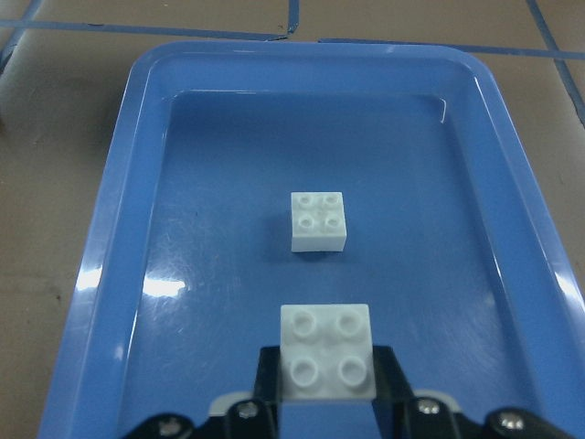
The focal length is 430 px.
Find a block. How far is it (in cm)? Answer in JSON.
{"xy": [325, 338], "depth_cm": 14.8}
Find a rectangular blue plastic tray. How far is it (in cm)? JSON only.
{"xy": [228, 127], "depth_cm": 31.8}
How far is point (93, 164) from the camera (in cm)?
29.6
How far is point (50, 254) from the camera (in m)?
0.258
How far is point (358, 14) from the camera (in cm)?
40.3
